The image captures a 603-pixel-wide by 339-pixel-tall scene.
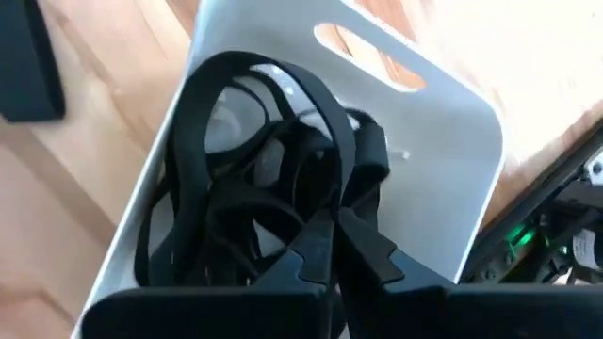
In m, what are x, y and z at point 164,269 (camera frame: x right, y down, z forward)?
(-0.064, 0.045, 0.137)

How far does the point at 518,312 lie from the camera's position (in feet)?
0.12

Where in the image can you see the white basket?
(443, 141)

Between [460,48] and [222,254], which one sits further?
[460,48]

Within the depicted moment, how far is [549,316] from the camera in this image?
0.115ft

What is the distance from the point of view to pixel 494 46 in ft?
0.77

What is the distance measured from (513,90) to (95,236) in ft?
1.01

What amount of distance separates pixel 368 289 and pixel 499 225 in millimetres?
229

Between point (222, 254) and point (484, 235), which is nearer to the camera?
point (222, 254)

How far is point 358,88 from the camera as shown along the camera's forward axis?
193 millimetres

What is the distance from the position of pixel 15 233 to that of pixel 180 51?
121mm

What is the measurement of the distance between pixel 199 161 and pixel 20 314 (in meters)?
0.12

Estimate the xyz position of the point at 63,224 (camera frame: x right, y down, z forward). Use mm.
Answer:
(-124, 28, 154)

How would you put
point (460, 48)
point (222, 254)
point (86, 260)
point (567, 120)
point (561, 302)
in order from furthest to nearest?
point (567, 120)
point (460, 48)
point (86, 260)
point (222, 254)
point (561, 302)

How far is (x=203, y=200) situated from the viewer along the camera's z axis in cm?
13.7

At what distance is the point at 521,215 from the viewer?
241mm

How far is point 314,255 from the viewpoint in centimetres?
6.9

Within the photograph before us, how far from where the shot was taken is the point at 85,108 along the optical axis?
15.2cm
